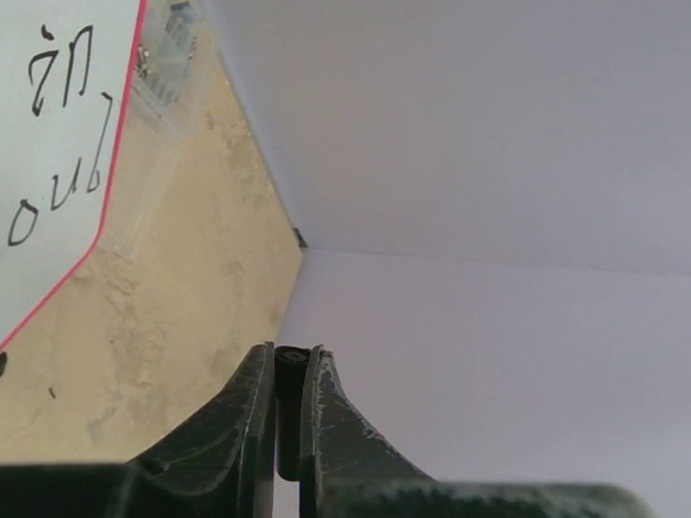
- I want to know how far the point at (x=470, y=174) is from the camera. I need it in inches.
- 31.8in
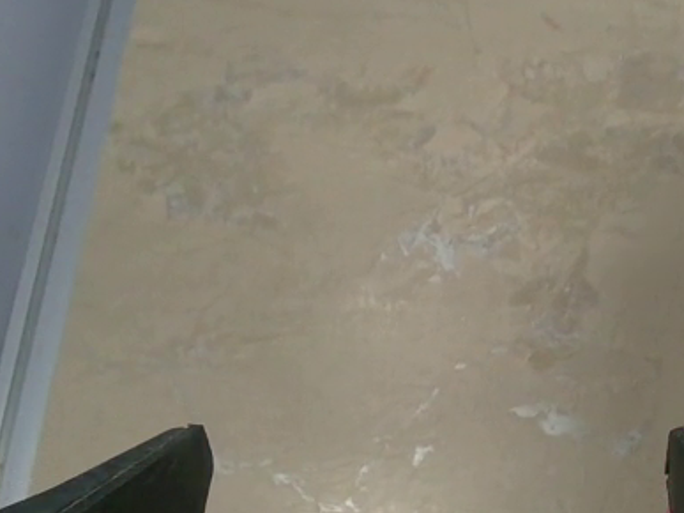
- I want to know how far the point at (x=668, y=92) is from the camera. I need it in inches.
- 17.3in
